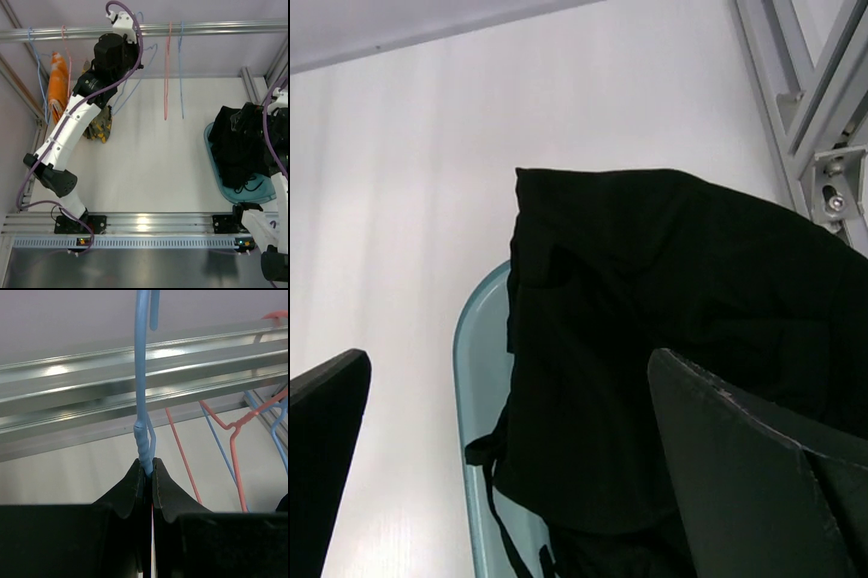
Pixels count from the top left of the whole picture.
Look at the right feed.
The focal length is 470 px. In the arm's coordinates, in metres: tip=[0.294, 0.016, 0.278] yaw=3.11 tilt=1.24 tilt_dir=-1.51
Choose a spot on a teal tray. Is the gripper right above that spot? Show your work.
Teal tray: at (477, 397)
Going straight down, the gripper lands at: (571, 406)
Gap right in the picture ≈ -0.080 m
Gap up in the picture ≈ 0.016 m
Picture right, in the arm's axes = (cos(yaw), sin(yaw)) = (cos(3.11), sin(3.11)) = (-1.000, 0.032)
Picture up, in the arm's axes = (-sin(yaw), cos(yaw)) = (-0.032, -1.000)
Move = gap right × picture right + gap up × picture up = -0.080 × (-1.000, 0.032) + 0.016 × (-0.032, -1.000) = (0.079, -0.019) m
New position = tip + move = (0.294, 0.016) + (0.079, -0.019) = (0.373, -0.003) m
Distance to move = √(0.079² + (-0.019)²) = 0.081 m
Lined up (within 0.02 m)? 0.081 ≥ 0.02, so no
